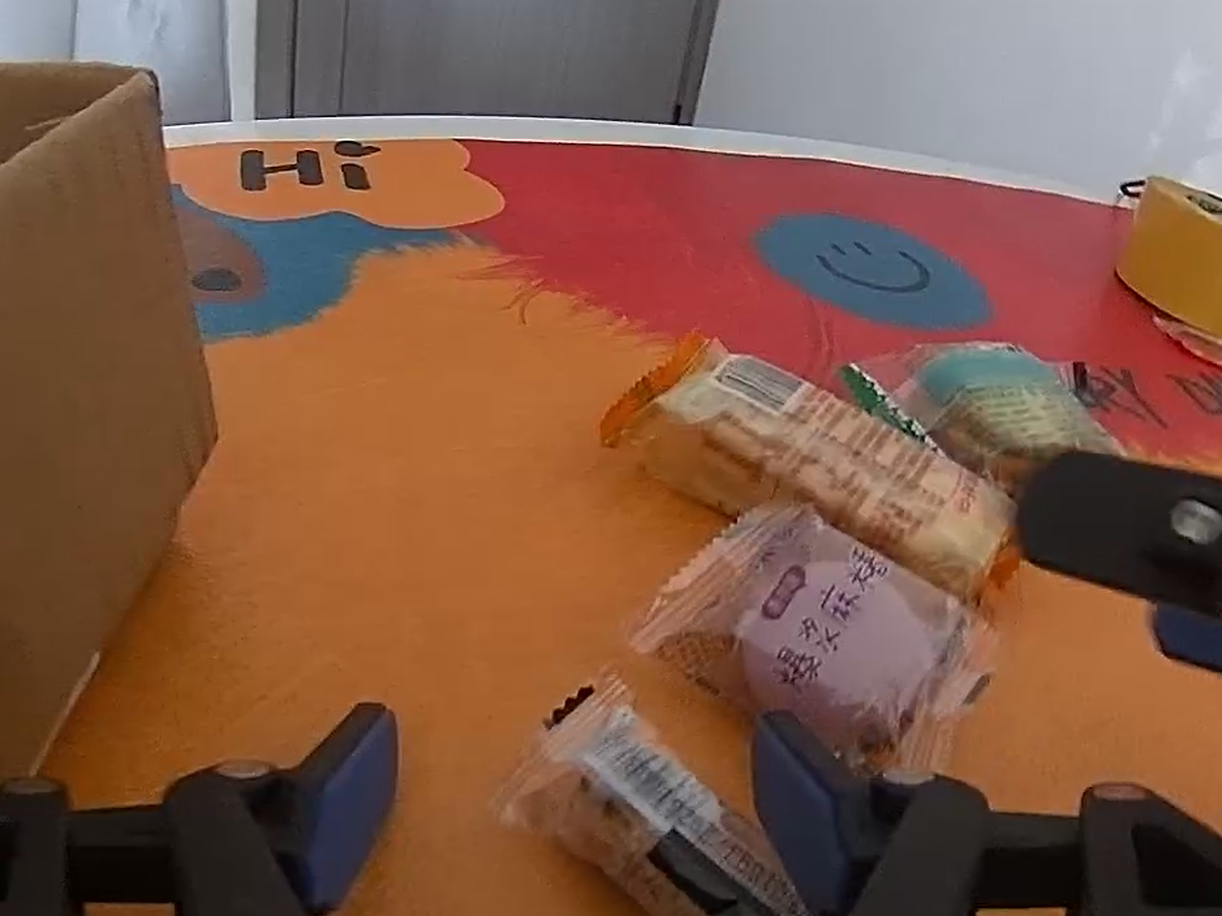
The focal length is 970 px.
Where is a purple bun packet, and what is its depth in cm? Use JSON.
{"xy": [821, 635], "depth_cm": 17.4}
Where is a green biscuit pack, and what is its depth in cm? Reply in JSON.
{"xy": [984, 400], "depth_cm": 24.7}
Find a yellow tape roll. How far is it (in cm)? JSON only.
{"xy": [1199, 257], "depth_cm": 35.9}
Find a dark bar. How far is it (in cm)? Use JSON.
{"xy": [658, 837], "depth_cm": 13.7}
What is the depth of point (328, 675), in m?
0.177
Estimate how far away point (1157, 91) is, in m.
0.775
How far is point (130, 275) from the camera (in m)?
0.135
